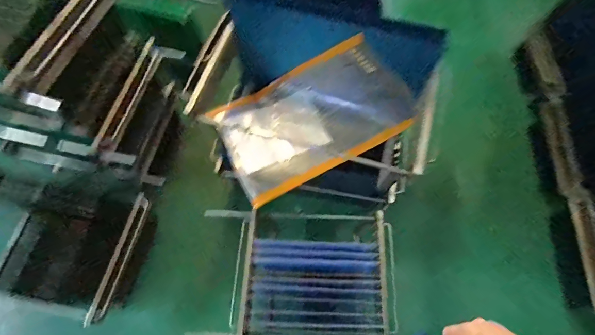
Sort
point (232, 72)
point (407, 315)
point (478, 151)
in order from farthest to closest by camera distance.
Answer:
1. point (232, 72)
2. point (407, 315)
3. point (478, 151)

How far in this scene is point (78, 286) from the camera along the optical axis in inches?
43.05

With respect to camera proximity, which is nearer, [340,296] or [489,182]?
[489,182]

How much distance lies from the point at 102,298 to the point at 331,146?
2.829ft

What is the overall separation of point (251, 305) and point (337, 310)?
10.64 inches

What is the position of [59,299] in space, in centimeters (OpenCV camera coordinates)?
(-73.3, 40.6, 103.5)

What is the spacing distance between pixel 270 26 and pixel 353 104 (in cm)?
38.2

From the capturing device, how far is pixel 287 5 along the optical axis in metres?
1.07

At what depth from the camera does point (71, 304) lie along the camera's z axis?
1056 millimetres

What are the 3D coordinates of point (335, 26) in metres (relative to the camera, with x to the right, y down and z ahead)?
(0.116, -0.425, 1.012)

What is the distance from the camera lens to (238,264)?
1.07 meters

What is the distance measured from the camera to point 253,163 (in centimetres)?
110.4

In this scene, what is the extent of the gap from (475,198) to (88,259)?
1246 millimetres

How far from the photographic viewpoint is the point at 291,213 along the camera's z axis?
116.8cm

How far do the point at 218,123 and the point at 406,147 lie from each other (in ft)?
1.99

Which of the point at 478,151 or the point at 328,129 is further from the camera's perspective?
the point at 328,129

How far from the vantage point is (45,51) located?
779mm

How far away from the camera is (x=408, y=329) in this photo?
1.02m

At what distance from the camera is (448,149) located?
3.284ft

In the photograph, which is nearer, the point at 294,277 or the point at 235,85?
the point at 294,277

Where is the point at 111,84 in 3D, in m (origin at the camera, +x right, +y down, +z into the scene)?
(-0.543, -0.243, 0.979)

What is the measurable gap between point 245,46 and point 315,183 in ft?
1.76

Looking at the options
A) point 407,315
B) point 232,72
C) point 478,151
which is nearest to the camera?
point 478,151
